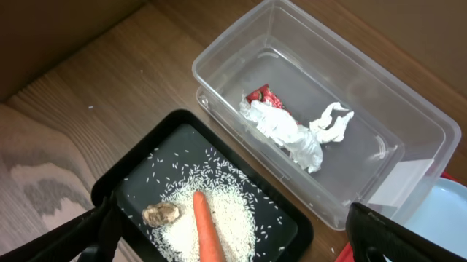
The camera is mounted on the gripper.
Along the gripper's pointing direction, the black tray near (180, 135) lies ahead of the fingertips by 28 centimetres.
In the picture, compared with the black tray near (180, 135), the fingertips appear lower.
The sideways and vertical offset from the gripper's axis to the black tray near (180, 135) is 9 centimetres to the left and 10 centimetres down.
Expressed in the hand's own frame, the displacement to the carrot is 3 centimetres to the left, 20 centimetres down and 15 centimetres forward.
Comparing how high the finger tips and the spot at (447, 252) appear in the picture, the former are higher.
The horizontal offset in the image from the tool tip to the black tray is 9 centimetres to the left.
